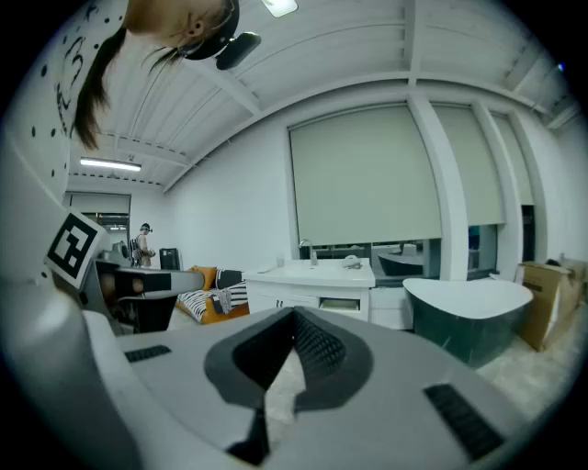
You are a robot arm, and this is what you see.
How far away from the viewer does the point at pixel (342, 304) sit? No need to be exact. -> 35 inches
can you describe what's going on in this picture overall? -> it's a fisheye view of a bright white room with big windows covered by pale blinds. there's a white cabinet with a faucet, a dark green bathtub and a cardboard box along the far side, plus a sofa with striped fabric and orange cushions. someone wearing headgear leans in at the top left, and another person stands farther back.
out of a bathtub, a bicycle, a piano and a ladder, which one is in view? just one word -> bathtub
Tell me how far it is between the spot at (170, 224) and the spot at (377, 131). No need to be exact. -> 183 inches
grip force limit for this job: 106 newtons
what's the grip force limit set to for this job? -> the grip force limit is 106 newtons.
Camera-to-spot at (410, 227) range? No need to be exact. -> 45 inches
